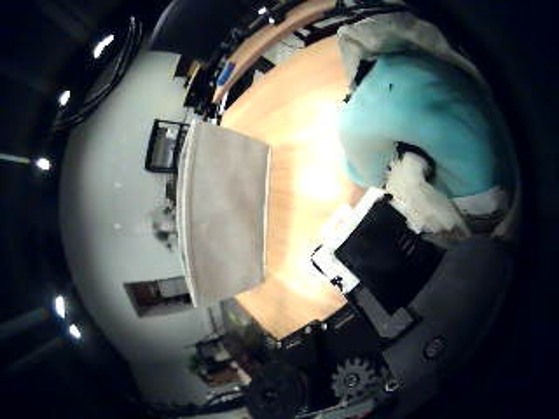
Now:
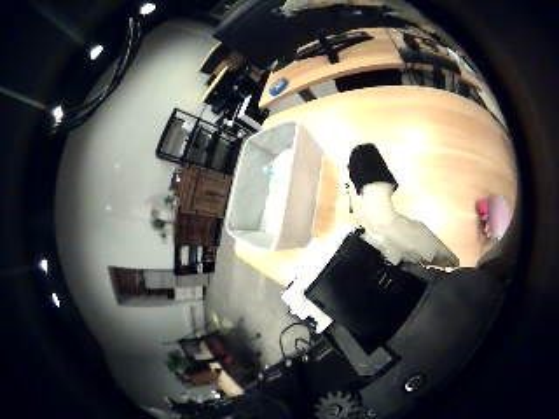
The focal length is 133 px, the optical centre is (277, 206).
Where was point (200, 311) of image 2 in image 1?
[217, 311]
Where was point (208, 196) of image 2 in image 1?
hidden
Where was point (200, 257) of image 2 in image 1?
hidden
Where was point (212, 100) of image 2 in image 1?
[191, 102]
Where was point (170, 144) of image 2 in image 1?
[158, 155]
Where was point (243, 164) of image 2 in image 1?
[182, 186]
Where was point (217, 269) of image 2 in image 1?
hidden
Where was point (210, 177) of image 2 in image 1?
hidden
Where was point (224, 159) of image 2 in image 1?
hidden
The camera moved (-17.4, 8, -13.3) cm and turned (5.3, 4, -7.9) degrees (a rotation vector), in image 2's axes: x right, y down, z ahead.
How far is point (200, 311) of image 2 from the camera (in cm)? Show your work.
In image 1: (217, 311)
Lens distortion: too large to triangulate
Depth ≈ 253.2 cm
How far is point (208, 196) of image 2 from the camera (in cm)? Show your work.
In image 1: hidden, so can't triangulate
Depth ≈ 216.3 cm
